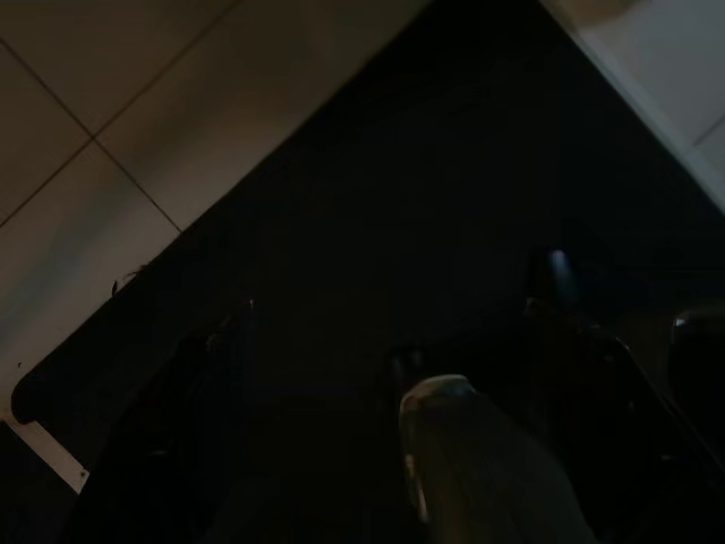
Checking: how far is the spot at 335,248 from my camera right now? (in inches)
It's about 21.3 inches away.

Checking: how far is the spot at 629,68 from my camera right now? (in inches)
It's about 19.8 inches away.

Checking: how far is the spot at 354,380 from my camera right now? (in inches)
It's about 21.3 inches away.

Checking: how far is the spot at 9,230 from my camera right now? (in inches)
It's about 21.6 inches away.

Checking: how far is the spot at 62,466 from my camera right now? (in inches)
It's about 20.4 inches away.

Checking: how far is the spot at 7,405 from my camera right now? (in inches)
It's about 21.5 inches away.

